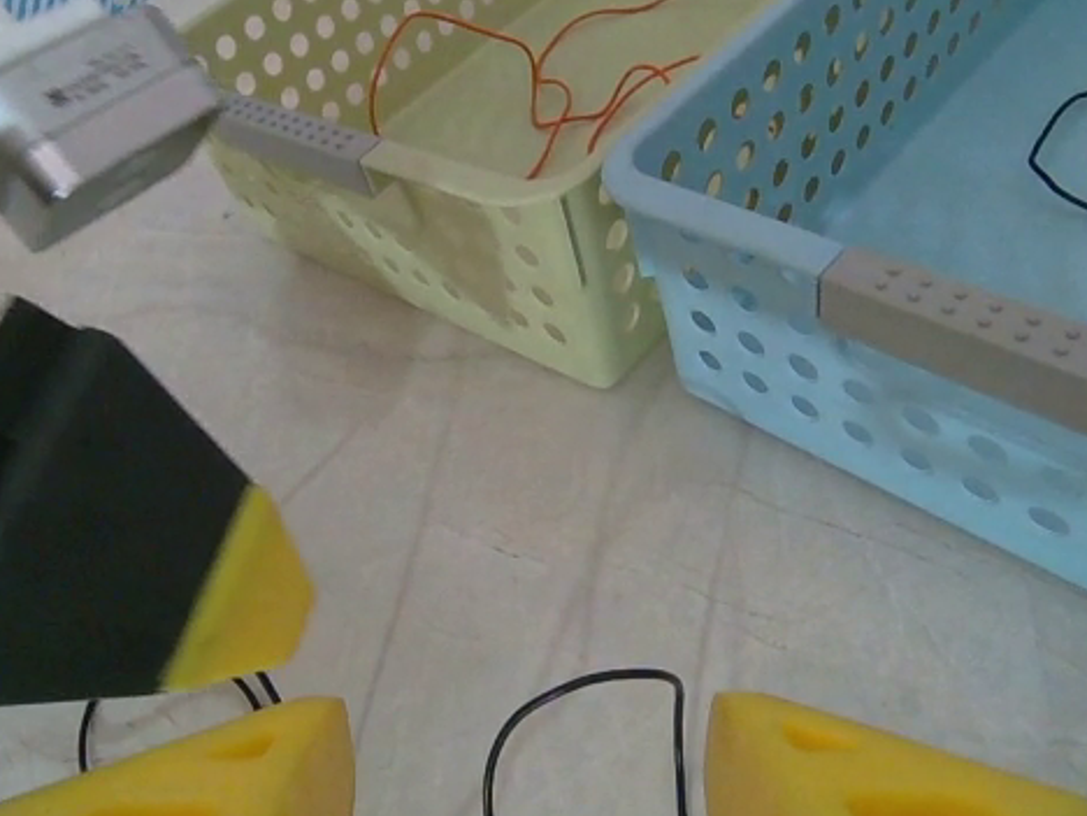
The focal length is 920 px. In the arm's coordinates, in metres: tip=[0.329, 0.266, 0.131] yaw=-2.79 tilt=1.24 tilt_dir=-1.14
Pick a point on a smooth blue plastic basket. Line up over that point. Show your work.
Smooth blue plastic basket: at (1030, 366)
Spot straight below the gripper: below the picture
Error right in the picture ~ 0.080 m
Error up in the picture ~ 0.069 m
Picture right, in the arm's axes = (cos(yaw), sin(yaw)) = (cos(-2.79), sin(-2.79)) = (-0.939, -0.344)
Picture up, in the arm's axes = (-sin(yaw), cos(yaw)) = (0.344, -0.939)
Move = error right * picture right + error up * picture up = 0.080 * (-0.939, -0.344) + 0.069 * (0.344, -0.939) = (-0.051, -0.092) m
New position = tip + move = (0.329, 0.266) + (-0.051, -0.092) = (0.278, 0.174) m
Distance to move = sqrt((-0.051)**2 + (-0.092)**2) = 0.105 m
Lined up before the move (within 0.02 m)? 0.105 >= 0.02, so no
